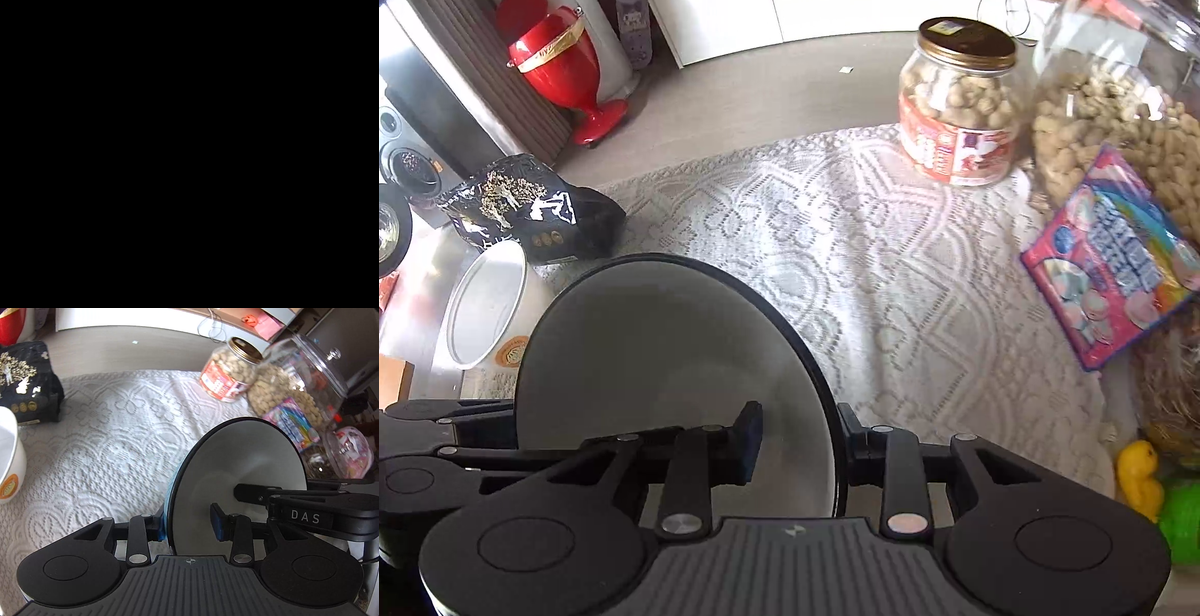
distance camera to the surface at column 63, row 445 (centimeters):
24
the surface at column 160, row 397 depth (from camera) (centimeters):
35
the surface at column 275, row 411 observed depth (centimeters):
37
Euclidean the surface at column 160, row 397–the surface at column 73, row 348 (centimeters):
107
